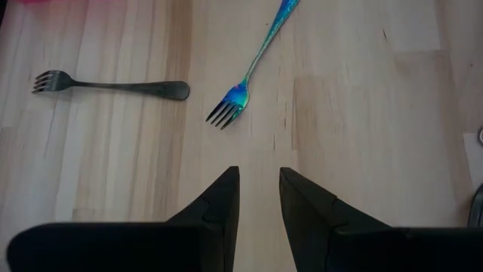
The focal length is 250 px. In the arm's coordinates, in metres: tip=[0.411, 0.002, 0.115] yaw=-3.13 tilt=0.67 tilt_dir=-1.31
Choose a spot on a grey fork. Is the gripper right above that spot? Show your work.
Grey fork: at (113, 85)
Where the gripper would land: (279, 197)
Gap right in the picture: about -0.179 m
Gap up in the picture: about 0.123 m
Picture right, in the arm's axes = (cos(yaw), sin(yaw)) = (cos(-3.13), sin(-3.13)) = (-1.000, -0.012)
Picture up, in the arm's axes = (-sin(yaw), cos(yaw)) = (0.012, -1.000)
Move = gap right * picture right + gap up * picture up = -0.179 * (-1.000, -0.012) + 0.123 * (0.012, -1.000) = (0.180, -0.121) m
Goal = tip + move = (0.411, 0.002) + (0.180, -0.121) = (0.591, -0.119) m
Length of the move = sqrt(0.180^2 + (-0.121)^2) = 0.217 m
Lined up (within 0.02 m)? 0.217 >= 0.02, so no
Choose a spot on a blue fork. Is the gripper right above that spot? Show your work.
Blue fork: at (253, 64)
Where the gripper would land: (279, 197)
Gap right in the picture: about -0.020 m
Gap up in the picture: about 0.132 m
Picture right, in the arm's axes = (cos(yaw), sin(yaw)) = (cos(-3.13), sin(-3.13)) = (-1.000, -0.012)
Picture up, in the arm's axes = (-sin(yaw), cos(yaw)) = (0.012, -1.000)
Move = gap right * picture right + gap up * picture up = -0.020 * (-1.000, -0.012) + 0.132 * (0.012, -1.000) = (0.022, -0.132) m
Goal = tip + move = (0.411, 0.002) + (0.022, -0.132) = (0.433, -0.130) m
Length of the move = sqrt(0.022^2 + (-0.132)^2) = 0.134 m
Lined up (within 0.02 m)? 0.134 >= 0.02, so no
